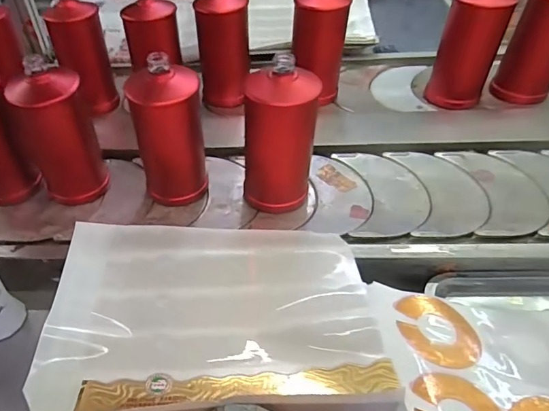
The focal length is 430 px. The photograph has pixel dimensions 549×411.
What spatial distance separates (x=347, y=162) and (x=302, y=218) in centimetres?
14.2

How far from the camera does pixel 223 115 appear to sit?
793 mm

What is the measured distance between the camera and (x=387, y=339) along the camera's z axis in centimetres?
43.6

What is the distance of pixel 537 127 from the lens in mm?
756

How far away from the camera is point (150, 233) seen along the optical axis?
1.639 feet

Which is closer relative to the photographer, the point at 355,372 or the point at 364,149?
the point at 355,372

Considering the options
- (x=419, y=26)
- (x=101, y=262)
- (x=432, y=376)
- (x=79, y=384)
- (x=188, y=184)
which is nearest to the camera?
(x=79, y=384)

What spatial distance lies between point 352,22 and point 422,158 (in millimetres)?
419

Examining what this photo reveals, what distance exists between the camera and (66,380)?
0.349 m

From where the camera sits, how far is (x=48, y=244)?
530 mm

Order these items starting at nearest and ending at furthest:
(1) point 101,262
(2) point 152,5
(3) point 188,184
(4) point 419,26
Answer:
(1) point 101,262 < (3) point 188,184 < (2) point 152,5 < (4) point 419,26

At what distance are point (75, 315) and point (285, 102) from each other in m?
0.325

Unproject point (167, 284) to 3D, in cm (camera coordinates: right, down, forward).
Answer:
(-11.6, 8.6, 44.7)

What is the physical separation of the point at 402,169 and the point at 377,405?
41.9 centimetres

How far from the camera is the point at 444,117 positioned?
2.522 feet

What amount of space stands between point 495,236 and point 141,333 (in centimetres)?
43.7

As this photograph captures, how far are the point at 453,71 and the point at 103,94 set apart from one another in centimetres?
59.5

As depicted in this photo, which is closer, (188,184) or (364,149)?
(188,184)

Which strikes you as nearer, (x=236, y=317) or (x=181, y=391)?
(x=181, y=391)

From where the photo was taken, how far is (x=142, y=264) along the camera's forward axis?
0.460 metres

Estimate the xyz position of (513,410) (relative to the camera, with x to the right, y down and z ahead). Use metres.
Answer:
(0.215, 0.188, 0.405)

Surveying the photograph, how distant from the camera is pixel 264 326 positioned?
42.4 centimetres

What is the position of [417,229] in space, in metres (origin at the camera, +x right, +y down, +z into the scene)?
(0.176, 0.034, 0.569)
